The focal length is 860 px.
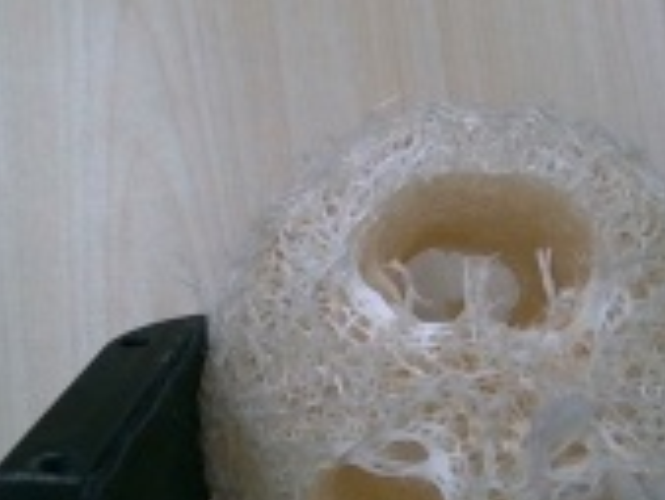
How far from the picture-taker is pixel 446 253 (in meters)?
0.087

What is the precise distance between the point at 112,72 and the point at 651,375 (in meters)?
0.184

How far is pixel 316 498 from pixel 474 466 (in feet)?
0.050

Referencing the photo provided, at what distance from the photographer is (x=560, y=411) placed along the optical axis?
7.6 cm

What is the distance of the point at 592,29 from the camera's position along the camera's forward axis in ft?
0.720

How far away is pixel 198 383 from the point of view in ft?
0.294

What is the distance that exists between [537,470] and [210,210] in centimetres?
15.6

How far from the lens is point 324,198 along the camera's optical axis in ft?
0.282

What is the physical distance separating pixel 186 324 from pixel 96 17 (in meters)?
0.161

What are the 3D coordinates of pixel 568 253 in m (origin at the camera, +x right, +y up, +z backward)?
(0.023, 0.000, -0.082)

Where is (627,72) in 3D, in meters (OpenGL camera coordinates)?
(0.075, 0.045, -0.216)

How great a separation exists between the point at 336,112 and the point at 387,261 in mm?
141

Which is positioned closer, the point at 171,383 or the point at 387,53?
the point at 171,383

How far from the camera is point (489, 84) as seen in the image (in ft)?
0.719

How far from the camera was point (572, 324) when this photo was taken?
3.07 inches

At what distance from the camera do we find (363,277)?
0.083m

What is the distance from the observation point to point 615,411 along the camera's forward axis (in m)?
0.076

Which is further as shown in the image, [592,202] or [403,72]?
[403,72]

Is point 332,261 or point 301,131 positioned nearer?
point 332,261

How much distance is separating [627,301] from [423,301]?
0.019m

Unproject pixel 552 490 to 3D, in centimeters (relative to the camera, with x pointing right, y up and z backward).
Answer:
(2.0, -2.2, -7.5)
